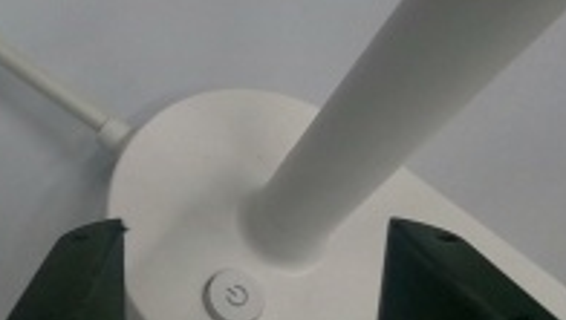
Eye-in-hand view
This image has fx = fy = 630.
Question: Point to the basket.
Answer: This photo doesn't show any basket.

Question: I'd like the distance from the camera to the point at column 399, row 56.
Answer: 117mm.

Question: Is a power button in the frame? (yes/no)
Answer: Yes.

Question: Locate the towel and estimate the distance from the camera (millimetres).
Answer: I don't see any towel in this image.

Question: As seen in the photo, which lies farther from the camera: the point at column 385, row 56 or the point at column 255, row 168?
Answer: The point at column 255, row 168.

